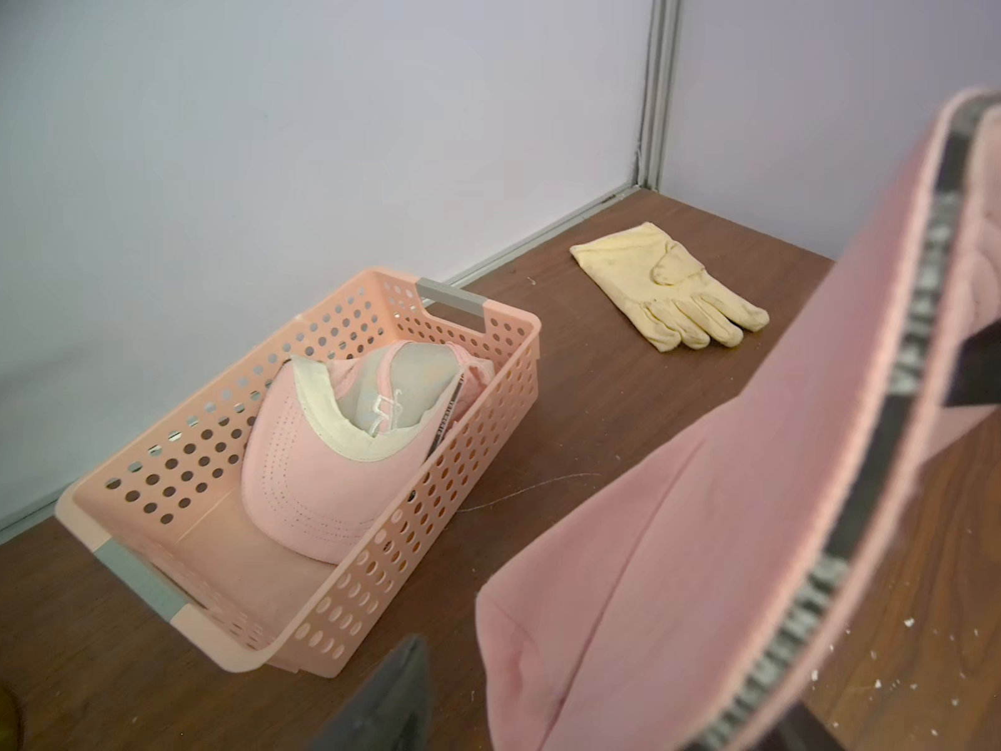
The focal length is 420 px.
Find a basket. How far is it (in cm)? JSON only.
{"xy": [257, 603], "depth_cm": 30.3}
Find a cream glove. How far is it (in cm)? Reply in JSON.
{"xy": [674, 301], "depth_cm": 49.5}
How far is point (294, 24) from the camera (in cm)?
34.0
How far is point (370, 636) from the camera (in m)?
0.294
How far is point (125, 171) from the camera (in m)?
0.317
